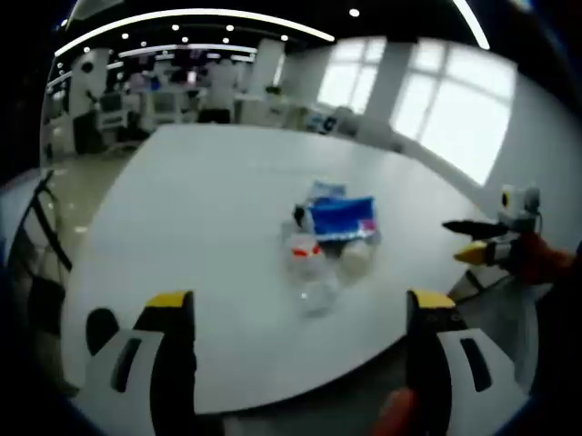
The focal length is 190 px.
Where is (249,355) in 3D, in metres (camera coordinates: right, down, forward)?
(-0.060, 0.173, 0.182)

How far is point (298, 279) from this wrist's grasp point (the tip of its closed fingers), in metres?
0.185

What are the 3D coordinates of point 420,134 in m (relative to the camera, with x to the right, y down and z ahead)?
(1.705, -1.096, 2.162)

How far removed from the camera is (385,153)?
1.483 metres

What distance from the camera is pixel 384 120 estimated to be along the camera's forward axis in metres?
2.621

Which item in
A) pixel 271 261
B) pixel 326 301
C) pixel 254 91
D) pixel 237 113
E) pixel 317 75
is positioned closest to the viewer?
pixel 326 301

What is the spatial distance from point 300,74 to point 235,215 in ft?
18.656

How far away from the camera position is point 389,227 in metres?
0.504

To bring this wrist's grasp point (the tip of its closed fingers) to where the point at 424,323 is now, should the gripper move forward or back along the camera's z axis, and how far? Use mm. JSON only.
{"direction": "back", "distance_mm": 59}

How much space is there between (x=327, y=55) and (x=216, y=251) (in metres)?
5.078

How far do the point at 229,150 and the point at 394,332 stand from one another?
725mm

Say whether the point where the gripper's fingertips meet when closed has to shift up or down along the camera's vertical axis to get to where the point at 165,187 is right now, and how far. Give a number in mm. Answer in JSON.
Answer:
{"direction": "up", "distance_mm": 113}

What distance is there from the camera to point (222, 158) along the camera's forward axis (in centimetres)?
59.3

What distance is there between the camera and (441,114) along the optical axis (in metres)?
1.804

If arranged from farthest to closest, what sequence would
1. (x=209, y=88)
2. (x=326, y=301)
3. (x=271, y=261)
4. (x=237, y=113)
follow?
(x=237, y=113)
(x=209, y=88)
(x=271, y=261)
(x=326, y=301)

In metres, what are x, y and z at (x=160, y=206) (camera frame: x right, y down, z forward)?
(-0.297, -0.014, 0.339)

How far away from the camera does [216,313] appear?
21.6 centimetres

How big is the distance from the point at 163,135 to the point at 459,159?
2845 mm

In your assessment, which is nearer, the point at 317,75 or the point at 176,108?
the point at 176,108

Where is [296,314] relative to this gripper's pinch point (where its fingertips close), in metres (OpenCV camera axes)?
(0.000, 0.093, 0.123)

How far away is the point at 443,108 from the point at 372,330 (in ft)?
9.309

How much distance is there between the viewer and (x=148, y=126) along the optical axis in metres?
1.816

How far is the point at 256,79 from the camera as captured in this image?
4312 mm

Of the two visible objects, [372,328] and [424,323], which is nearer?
[424,323]

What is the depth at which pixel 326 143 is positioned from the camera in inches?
43.54

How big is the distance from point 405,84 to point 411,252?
2990 millimetres

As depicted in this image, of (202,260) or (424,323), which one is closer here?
(424,323)
